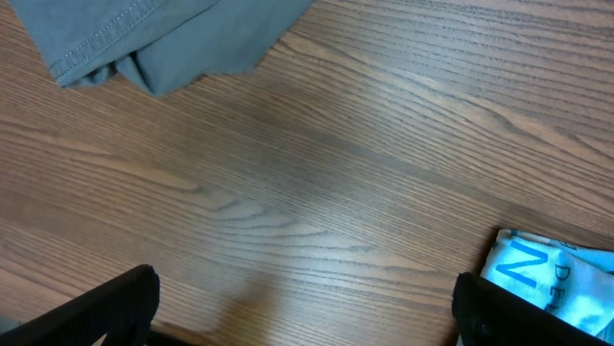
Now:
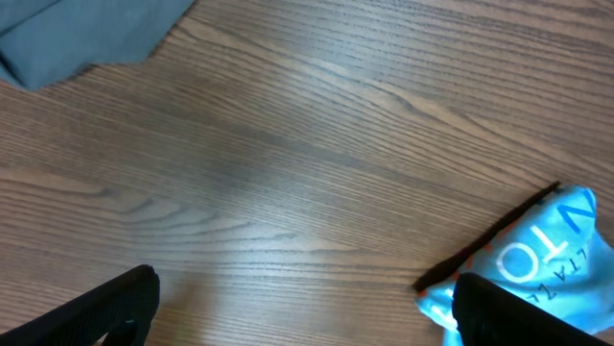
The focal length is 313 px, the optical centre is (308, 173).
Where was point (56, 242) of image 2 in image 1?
[154, 230]
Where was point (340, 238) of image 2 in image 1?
[417, 257]
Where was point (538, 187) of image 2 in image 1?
out of view
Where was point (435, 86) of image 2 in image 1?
[540, 104]
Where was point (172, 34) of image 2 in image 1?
[273, 47]
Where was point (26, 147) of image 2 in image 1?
[141, 145]
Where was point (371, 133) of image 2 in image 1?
[462, 150]
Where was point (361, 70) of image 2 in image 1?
[456, 85]
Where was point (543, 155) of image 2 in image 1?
out of view
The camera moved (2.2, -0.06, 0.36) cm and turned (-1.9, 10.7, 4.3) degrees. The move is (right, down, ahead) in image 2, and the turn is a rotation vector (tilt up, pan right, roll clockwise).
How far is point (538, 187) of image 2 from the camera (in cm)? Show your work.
Same point in image 1: out of view, so can't triangulate
Depth by eye ≈ 32.8 cm
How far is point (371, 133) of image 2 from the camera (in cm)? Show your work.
Same point in image 1: (462, 150)
Lens distortion: small
With the camera's turn undone = (462, 150) rotated by (1.9, -10.7, -4.3) degrees = (393, 133)
Disparity in x = 393 − 371 = 22 px
Pixels from centre = 393 − 308 = 85 px
Depth = (focal length × move right − pixels from centre × move ahead) ÷ disparity = (313 × 2.2 − 85 × 0.36) ÷ 22 = (688.6 − 30.6) ÷ 22 = 658 ÷ 22 = 29.9 cm
